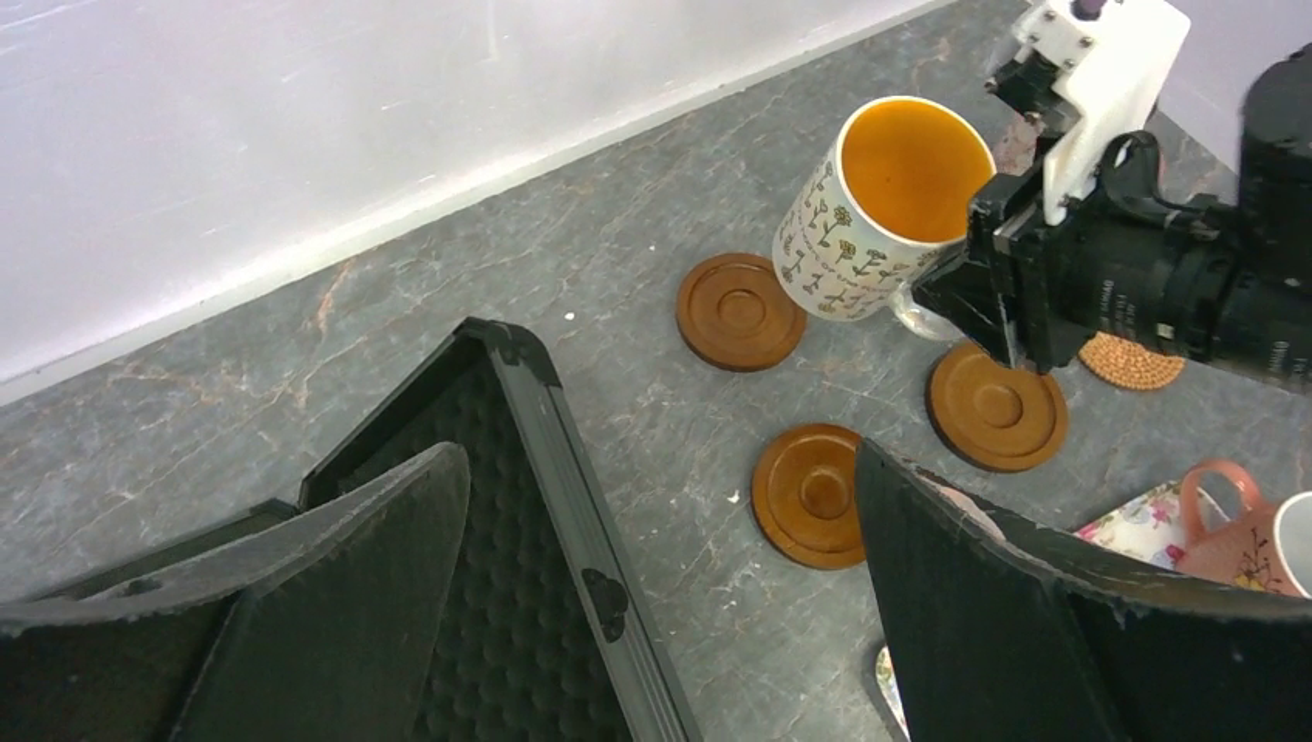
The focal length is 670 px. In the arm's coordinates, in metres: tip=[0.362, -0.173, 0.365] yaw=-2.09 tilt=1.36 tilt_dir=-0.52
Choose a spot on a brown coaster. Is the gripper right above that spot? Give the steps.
Brown coaster: at (740, 317)
Spot straight below the gripper: (663, 631)
Error right in the picture: about 0.065 m
Error up in the picture: about 0.245 m
Picture right, in the arm's axes = (cos(yaw), sin(yaw)) = (cos(-2.09), sin(-2.09)) = (-0.496, -0.868)
Picture up, in the arm's axes = (-sin(yaw), cos(yaw)) = (0.868, -0.496)
Move = error right * picture right + error up * picture up = 0.065 * (-0.496, -0.868) + 0.245 * (0.868, -0.496) = (0.180, -0.178) m
Goal = tip + move = (0.362, -0.173) + (0.180, -0.178) = (0.542, -0.351) m
Length of the move = sqrt(0.180^2 + (-0.178)^2) = 0.253 m
Lined up (within 0.02 m)? 0.253 >= 0.02, so no
